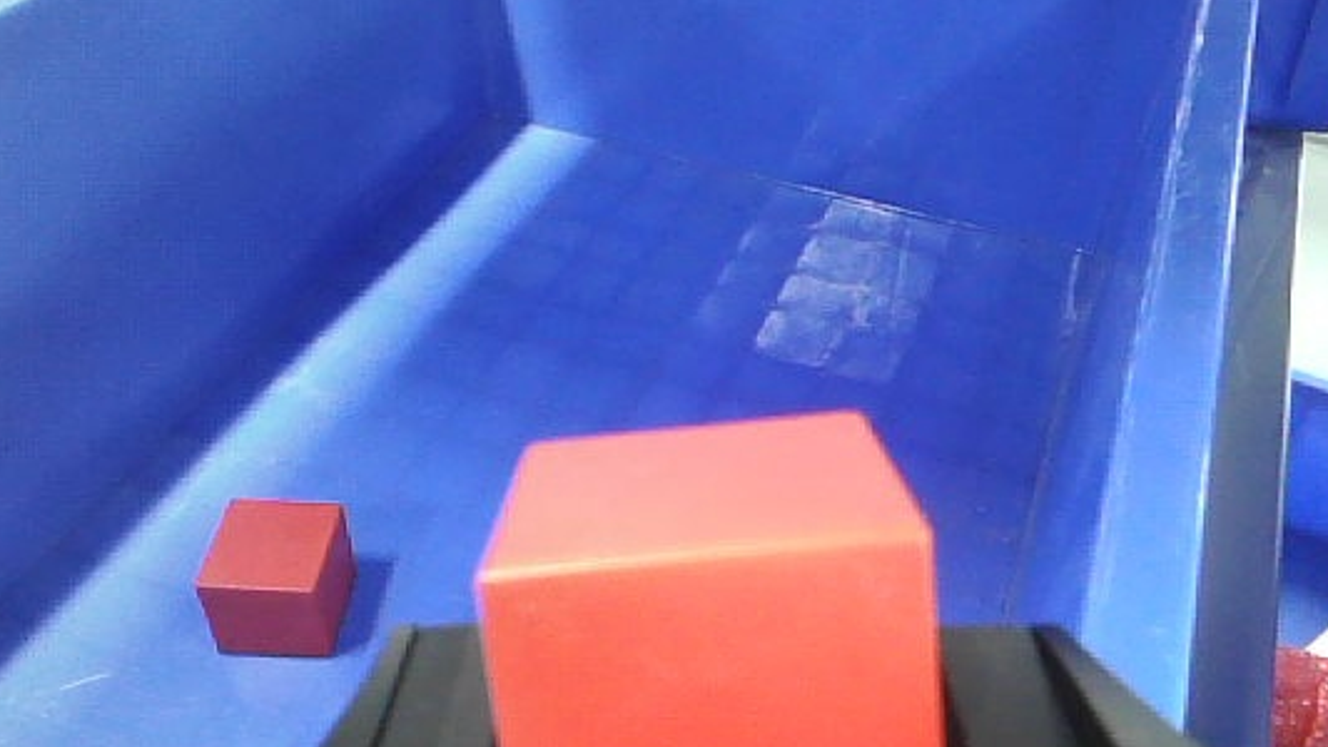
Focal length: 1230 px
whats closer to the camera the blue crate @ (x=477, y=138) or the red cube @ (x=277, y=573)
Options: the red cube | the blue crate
the red cube

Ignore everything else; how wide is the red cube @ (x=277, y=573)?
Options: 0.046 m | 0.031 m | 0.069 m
0.046 m

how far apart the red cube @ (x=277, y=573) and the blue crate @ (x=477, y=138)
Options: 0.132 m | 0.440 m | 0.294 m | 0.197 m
0.294 m

